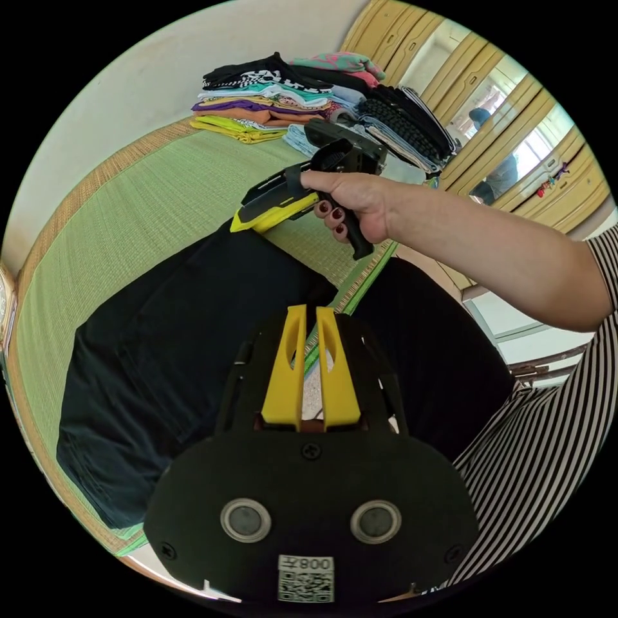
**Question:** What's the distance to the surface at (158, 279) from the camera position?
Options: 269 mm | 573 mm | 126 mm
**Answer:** 269 mm

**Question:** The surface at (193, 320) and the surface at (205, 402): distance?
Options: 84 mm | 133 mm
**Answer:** 133 mm

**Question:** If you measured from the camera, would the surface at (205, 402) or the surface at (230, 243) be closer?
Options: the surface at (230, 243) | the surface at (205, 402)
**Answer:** the surface at (205, 402)

